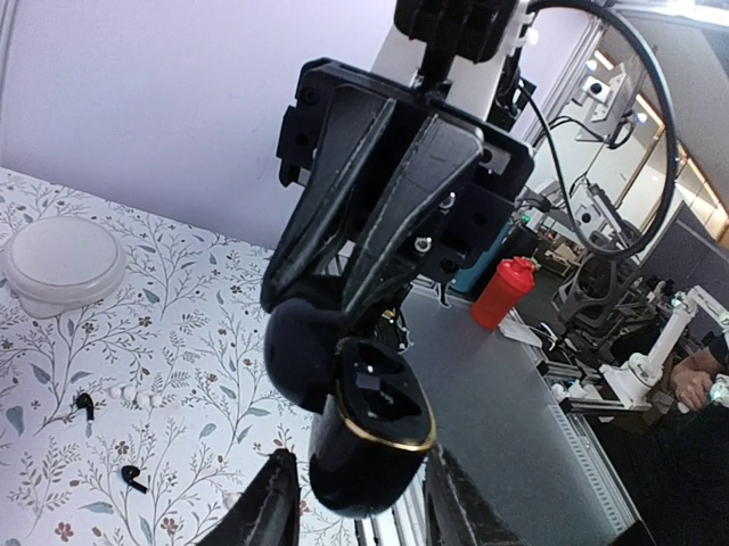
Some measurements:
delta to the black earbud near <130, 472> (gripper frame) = 21 centimeters left, 20 centimeters down and 10 centimeters forward
